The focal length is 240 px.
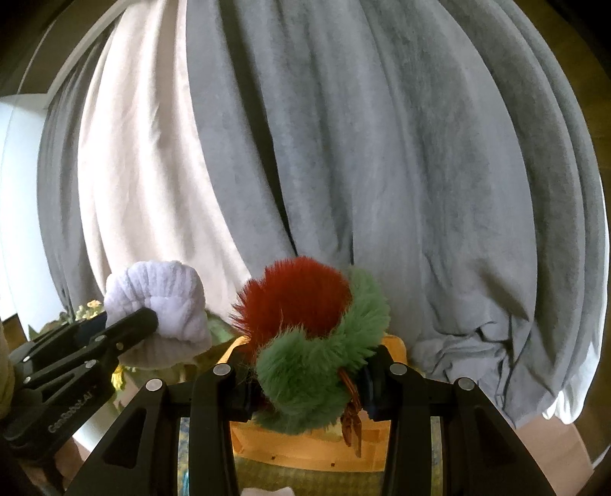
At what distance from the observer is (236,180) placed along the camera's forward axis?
0.342 metres

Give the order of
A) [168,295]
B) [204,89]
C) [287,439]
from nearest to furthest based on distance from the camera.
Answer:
[168,295], [287,439], [204,89]

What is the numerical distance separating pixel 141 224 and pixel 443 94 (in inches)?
24.03

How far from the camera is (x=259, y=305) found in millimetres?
100

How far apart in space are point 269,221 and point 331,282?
0.265 metres

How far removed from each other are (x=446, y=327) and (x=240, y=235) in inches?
17.17

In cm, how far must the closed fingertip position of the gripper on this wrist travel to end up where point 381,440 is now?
19.5

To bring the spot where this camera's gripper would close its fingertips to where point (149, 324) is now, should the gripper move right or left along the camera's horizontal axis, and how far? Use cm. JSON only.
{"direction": "left", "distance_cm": 10.4}

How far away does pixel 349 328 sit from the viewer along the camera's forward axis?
8.2cm

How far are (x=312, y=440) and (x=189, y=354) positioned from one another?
0.684ft

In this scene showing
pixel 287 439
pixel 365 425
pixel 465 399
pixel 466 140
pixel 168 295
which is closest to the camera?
pixel 465 399

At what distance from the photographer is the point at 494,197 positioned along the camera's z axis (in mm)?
223

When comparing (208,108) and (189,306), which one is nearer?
(189,306)

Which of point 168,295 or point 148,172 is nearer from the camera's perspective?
point 168,295

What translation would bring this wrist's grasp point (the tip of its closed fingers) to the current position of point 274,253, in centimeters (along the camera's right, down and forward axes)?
(-5.3, -5.1, 23.3)

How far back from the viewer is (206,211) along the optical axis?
447 mm

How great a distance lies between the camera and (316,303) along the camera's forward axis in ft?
0.304

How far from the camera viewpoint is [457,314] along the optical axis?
0.363m

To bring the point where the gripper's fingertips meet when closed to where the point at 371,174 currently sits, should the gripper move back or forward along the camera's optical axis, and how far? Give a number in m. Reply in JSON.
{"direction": "forward", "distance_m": 0.161}

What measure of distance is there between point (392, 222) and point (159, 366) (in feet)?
1.026

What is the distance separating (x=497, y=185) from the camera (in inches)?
8.48

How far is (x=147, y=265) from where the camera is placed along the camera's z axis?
13.3 centimetres

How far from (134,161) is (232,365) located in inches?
21.44

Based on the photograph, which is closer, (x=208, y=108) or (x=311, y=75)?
(x=311, y=75)

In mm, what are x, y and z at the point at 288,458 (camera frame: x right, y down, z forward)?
(-30, 302, 269)

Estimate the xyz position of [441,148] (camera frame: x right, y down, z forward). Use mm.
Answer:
(192, -164, 271)

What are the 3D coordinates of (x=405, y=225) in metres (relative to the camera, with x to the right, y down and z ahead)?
(0.136, -0.052, 0.307)
